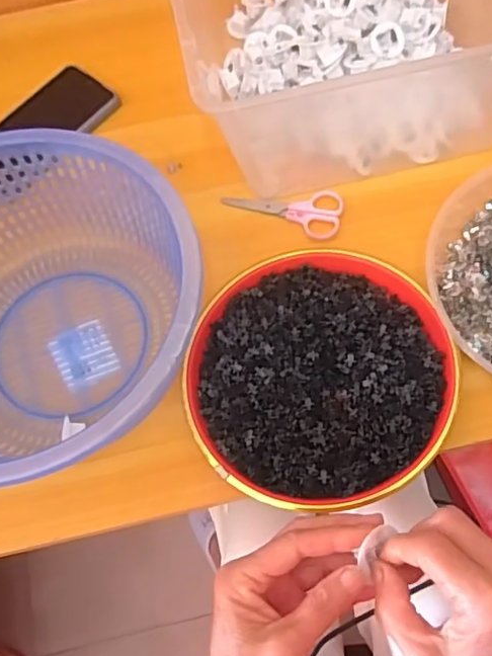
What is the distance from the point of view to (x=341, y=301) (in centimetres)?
48.2

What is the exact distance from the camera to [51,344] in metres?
0.534

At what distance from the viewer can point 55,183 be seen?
53.0cm

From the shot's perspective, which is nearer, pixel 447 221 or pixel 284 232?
pixel 447 221

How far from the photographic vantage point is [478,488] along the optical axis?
2.542 ft

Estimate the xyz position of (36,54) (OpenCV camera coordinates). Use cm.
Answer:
(-21.4, -28.4, 67.4)

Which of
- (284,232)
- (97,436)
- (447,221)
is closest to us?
(97,436)

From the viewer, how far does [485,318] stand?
467 mm

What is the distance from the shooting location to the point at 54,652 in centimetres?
86.3

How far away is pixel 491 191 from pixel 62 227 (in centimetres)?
39.6

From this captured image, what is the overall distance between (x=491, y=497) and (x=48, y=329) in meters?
0.624

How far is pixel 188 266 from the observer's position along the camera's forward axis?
42.2 cm

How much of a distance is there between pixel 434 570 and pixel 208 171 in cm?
44.7

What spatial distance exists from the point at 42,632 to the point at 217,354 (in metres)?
0.647

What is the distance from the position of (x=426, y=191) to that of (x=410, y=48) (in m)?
0.153

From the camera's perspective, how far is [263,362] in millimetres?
468

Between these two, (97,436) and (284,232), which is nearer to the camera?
(97,436)

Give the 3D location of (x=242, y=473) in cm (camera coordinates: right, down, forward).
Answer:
(-0.1, 11.3, 43.2)

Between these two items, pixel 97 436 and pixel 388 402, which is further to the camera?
pixel 388 402

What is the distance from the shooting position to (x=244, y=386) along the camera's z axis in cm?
46.1

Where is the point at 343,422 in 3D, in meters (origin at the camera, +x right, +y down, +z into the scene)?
(0.080, 0.078, 0.445)

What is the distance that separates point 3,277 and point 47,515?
0.738 ft

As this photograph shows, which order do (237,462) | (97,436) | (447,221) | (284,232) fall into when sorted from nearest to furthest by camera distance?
(97,436) → (237,462) → (447,221) → (284,232)
